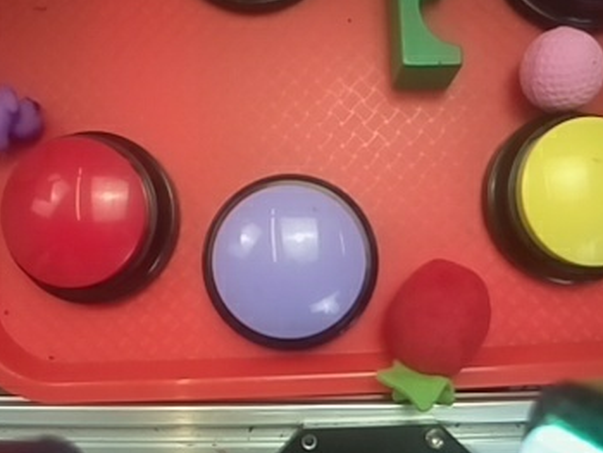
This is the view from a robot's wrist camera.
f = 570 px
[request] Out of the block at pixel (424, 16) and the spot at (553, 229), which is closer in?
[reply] spot at (553, 229)
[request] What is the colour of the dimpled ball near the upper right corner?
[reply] Pink
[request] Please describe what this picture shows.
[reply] The picture shows a tray viewed from above, holding several large domed buttons, a dimpled ball, a notched block, a purple object and a soft strawberry-like toy, with a metal rail along the bottom of the view.
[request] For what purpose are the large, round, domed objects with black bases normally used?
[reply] Being pressed as push buttons
